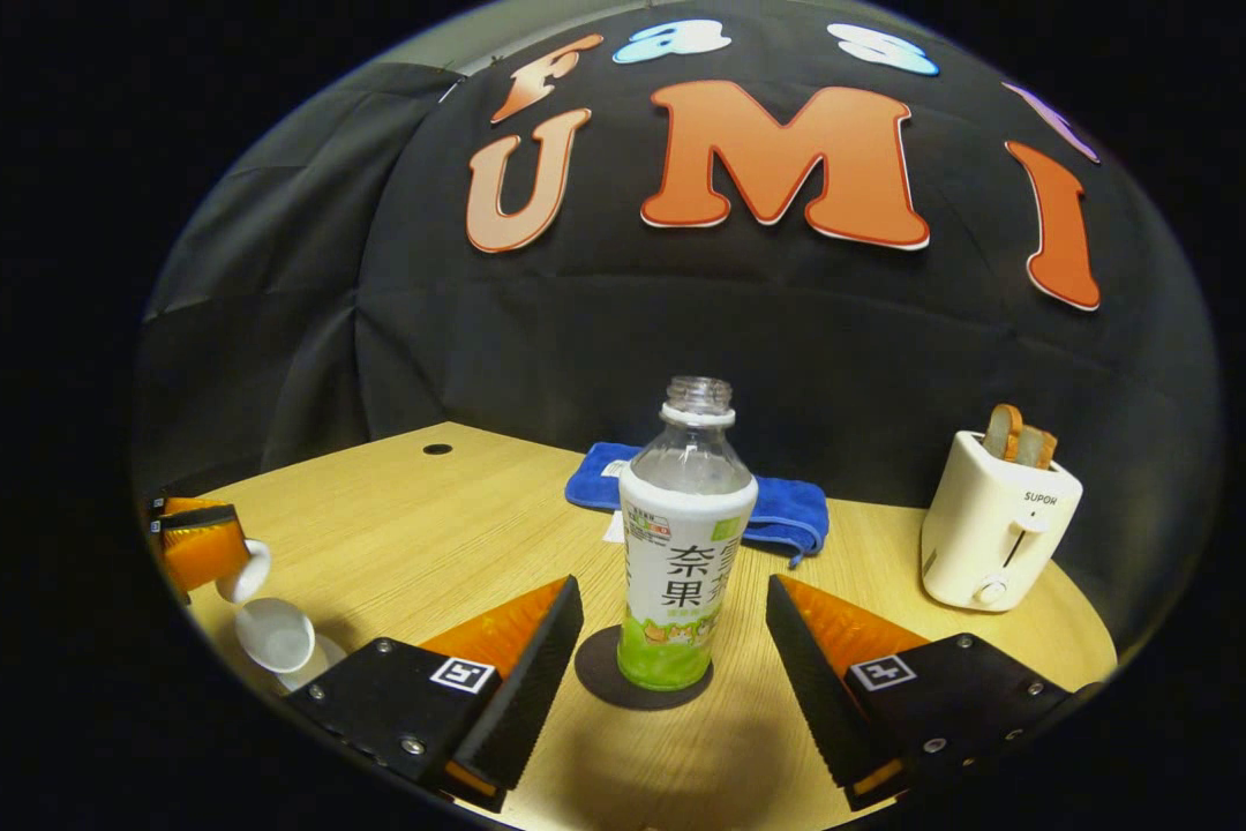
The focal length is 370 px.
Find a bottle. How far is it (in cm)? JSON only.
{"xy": [690, 488], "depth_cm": 13.2}
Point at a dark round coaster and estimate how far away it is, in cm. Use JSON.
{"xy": [598, 671], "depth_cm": 19.1}
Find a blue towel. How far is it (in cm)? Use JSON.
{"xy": [787, 521], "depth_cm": 35.8}
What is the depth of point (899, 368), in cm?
36.5
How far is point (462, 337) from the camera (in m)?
0.568
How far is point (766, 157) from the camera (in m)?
0.313
